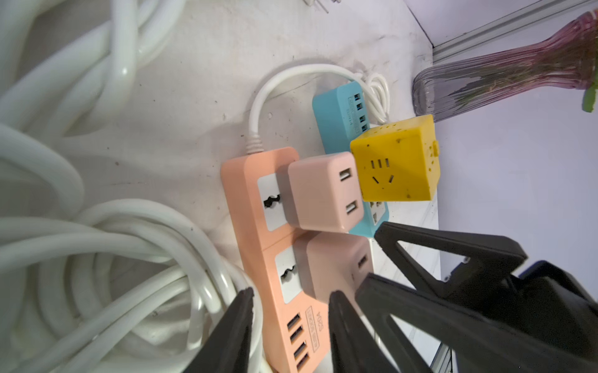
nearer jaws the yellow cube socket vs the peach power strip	the peach power strip
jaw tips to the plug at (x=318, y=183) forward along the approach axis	1.9 inches
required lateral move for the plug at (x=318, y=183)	right
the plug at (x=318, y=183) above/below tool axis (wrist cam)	up 1.3 inches
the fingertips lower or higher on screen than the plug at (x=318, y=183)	lower
